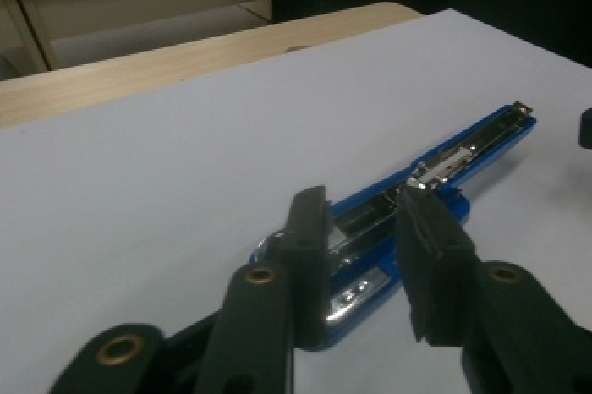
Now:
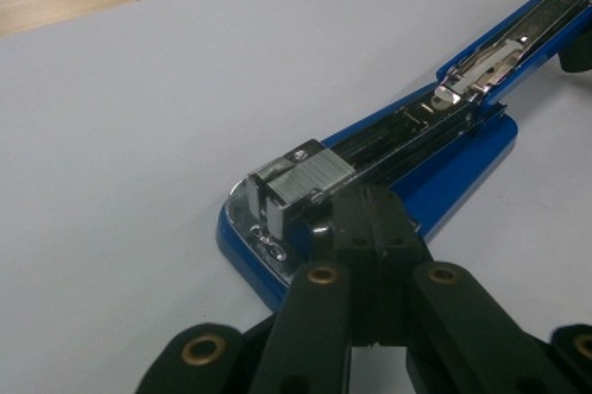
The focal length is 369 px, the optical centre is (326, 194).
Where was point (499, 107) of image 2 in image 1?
[456, 191]
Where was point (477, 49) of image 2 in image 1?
[440, 151]
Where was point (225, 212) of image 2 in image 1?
[256, 258]
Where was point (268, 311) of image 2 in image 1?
hidden
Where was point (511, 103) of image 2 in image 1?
[465, 189]
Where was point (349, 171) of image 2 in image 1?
[343, 238]
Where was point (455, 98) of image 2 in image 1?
[421, 186]
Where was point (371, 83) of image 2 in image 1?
[363, 162]
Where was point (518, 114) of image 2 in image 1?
[470, 196]
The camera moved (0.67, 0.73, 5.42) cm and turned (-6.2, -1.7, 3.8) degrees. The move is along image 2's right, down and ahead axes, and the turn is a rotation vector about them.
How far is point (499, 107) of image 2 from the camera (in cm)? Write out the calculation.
Match in image 1: (456, 191)
Lens distortion: small
Corrected for the turn = (456, 191) rotated by (6.2, 1.7, -3.8) degrees = (468, 141)
Disparity in y = 141 - 107 = 34 px
Pixels from centre = 141 - 194 = -53 px
Depth = (focal length × move down - pixels from centre × move ahead) / disparity = (369 × 0.73 - (-53) × 5.42) / 34 = (269.37 - (-287.26)) / 34 = 556.63 / 34 = 16.4 cm
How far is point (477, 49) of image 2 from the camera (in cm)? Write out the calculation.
Match in image 1: (440, 151)
Lens distortion: small
Corrected for the turn = (440, 151) rotated by (6.2, 1.7, -3.8) degrees = (450, 101)
Disparity in y = 101 - 49 = 52 px
Pixels from centre = 101 - 194 = -93 px
Depth = (focal length × move down - pixels from centre × move ahead) / disparity = (369 × 0.73 - (-93) × 5.42) / 52 = (269.37 - (-504.06)) / 52 = 773.43 / 52 = 14.9 cm
